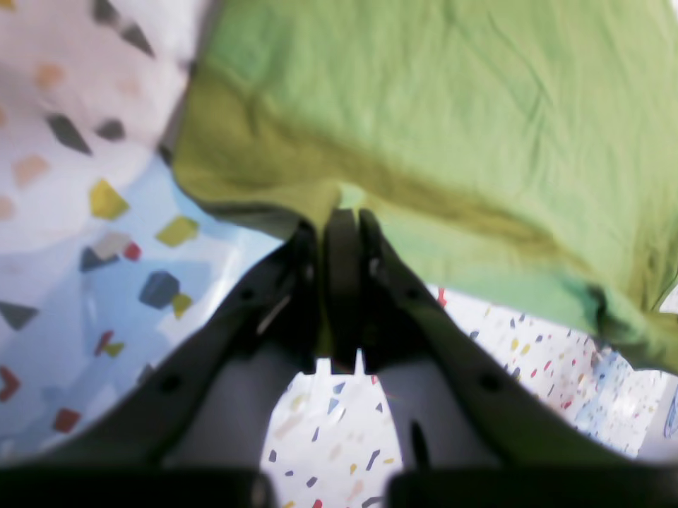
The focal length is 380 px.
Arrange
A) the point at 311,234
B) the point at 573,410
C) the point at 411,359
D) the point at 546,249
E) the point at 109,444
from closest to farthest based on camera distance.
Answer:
the point at 109,444 → the point at 411,359 → the point at 311,234 → the point at 546,249 → the point at 573,410

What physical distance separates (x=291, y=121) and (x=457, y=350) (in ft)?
0.36

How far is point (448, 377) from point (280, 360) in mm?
44

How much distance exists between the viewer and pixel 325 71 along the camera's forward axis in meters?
0.15

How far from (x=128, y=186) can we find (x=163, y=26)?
5.3 cm

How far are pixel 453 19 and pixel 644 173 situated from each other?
0.29m

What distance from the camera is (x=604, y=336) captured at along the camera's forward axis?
0.40 m

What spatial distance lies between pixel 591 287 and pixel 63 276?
0.38 m

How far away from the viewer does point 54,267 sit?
4.79 inches

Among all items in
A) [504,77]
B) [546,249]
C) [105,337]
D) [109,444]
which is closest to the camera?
[109,444]

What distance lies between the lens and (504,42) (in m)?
0.20

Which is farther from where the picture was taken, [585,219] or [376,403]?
[585,219]

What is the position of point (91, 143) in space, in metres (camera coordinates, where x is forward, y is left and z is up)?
(0.119, 0.078, 0.035)

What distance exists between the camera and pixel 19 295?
118mm

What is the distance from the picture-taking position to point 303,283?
95mm

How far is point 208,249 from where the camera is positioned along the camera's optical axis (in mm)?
150

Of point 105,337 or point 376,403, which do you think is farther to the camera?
point 376,403

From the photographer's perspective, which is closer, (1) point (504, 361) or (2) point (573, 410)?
(1) point (504, 361)

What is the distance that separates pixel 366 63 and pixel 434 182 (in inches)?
2.73

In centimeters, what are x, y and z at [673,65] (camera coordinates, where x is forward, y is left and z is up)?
(34.9, -30.4, 17.2)

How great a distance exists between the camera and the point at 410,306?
0.08 metres

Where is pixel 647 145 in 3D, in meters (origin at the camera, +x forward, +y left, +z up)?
(0.353, -0.283, 0.099)

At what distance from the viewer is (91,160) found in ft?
0.40
